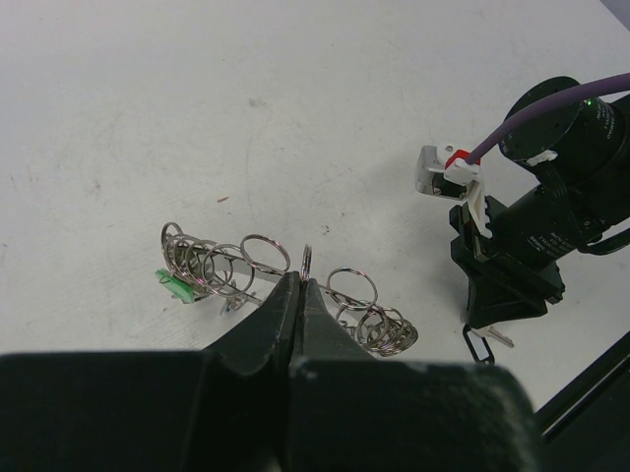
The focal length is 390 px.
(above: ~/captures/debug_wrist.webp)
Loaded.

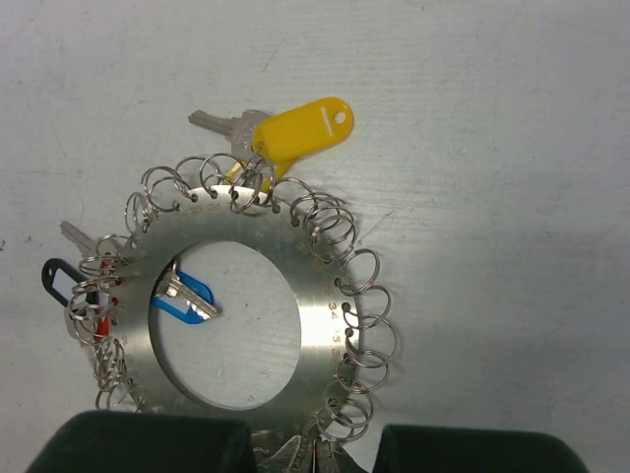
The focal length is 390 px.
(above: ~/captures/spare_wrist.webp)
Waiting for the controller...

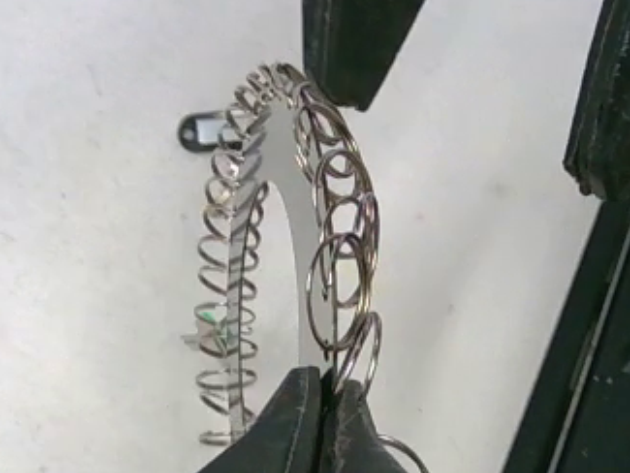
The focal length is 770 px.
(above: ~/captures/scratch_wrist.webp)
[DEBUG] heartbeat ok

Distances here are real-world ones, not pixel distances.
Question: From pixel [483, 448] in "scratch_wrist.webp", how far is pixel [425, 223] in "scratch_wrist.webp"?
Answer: They're about 0.130 metres apart.

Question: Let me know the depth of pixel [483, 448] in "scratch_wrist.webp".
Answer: About 0.369 metres.

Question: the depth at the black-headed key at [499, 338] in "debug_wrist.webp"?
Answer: 0.400 metres from the camera.

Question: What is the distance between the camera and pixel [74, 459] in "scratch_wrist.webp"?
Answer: Pixel [74, 459] in "scratch_wrist.webp" sits about 0.346 metres away.

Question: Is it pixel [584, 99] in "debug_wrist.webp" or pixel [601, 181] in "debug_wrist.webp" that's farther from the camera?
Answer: Pixel [601, 181] in "debug_wrist.webp", it's more distant.

